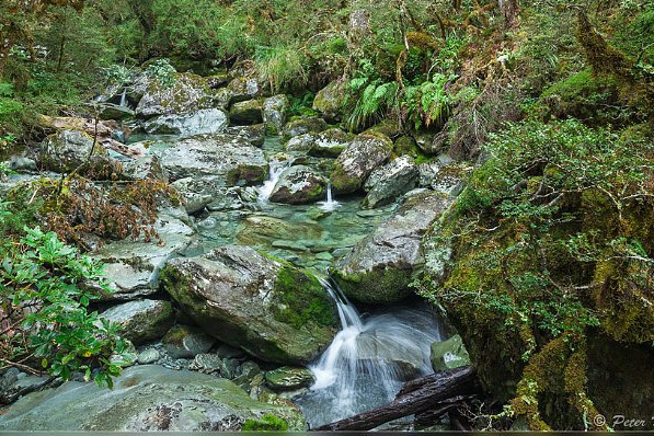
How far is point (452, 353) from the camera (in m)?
3.152
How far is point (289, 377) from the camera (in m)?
3.408
